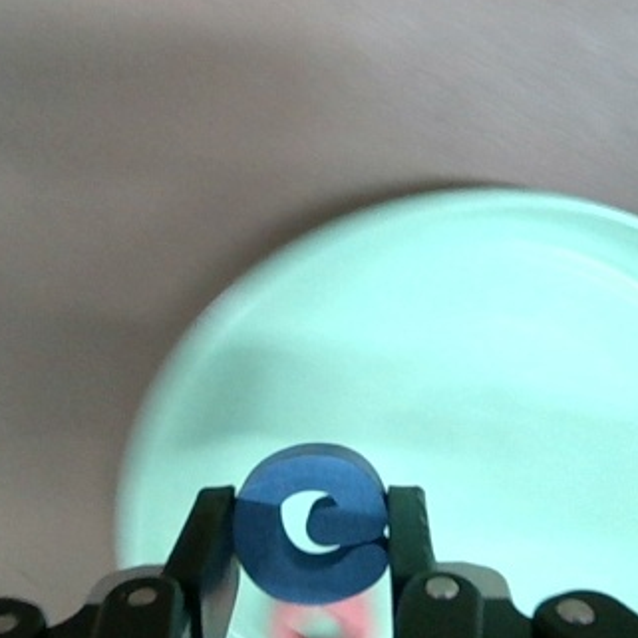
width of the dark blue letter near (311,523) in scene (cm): 3
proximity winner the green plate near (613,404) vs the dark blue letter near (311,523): dark blue letter
